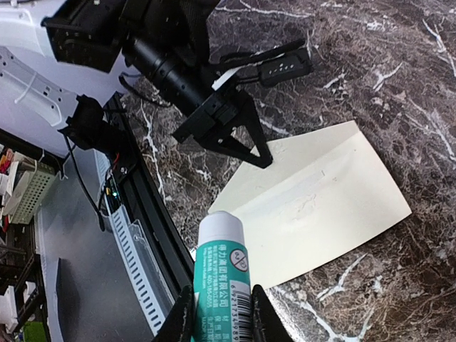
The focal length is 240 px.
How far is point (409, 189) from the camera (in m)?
0.215
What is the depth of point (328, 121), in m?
0.294
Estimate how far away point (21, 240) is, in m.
2.593
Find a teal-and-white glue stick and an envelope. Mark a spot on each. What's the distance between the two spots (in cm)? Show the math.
Teal-and-white glue stick: pixel (222, 278), depth ~ 8.1 cm
Envelope: pixel (328, 196), depth ~ 26.0 cm
Offset across the image ~ 12.3 cm
Depth offset = 26.0 - 8.1 = 17.9 cm
Straight-line distance = sqrt(offset across the image**2 + depth offset**2) = sqrt(12.3**2 + 17.9**2) = 21.7 cm
